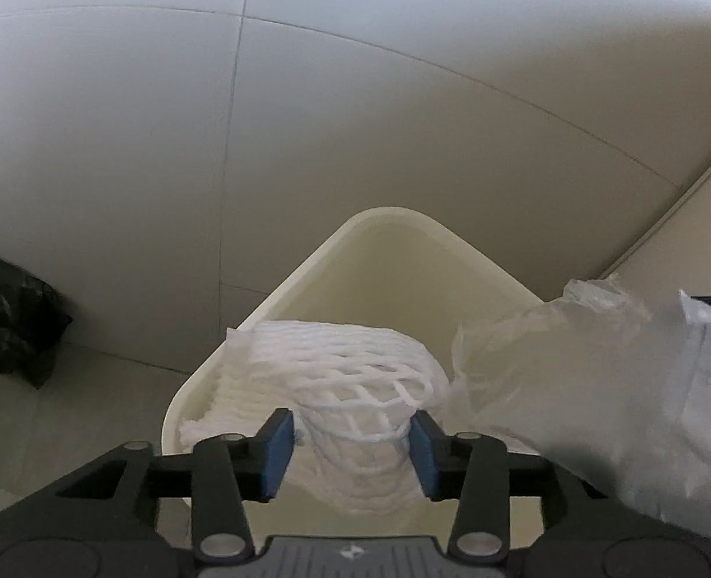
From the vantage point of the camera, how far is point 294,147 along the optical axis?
28.6cm

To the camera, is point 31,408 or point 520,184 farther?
point 31,408

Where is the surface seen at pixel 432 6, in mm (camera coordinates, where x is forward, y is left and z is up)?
(192, -42, 153)

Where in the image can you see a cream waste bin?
[401,247]

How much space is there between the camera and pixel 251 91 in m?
0.253

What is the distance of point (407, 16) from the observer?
19.9cm

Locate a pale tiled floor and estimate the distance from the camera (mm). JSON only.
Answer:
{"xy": [296, 96], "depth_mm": 254}

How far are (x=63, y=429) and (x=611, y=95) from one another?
78.9 centimetres

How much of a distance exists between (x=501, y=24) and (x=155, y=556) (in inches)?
10.23

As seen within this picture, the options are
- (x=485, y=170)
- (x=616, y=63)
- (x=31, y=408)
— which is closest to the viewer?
(x=616, y=63)

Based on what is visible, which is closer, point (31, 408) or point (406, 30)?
point (406, 30)

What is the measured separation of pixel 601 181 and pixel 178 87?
11.81 inches

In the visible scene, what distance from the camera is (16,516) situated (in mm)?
51

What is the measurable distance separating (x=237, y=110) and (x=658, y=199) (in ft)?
1.035

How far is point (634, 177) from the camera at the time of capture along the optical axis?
255 millimetres

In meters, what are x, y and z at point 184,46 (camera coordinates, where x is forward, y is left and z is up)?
(0.223, 0.105, 0.154)

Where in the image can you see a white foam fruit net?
(337,382)

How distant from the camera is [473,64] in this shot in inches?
8.59

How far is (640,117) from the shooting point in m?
0.217

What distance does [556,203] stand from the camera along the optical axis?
29.3 centimetres
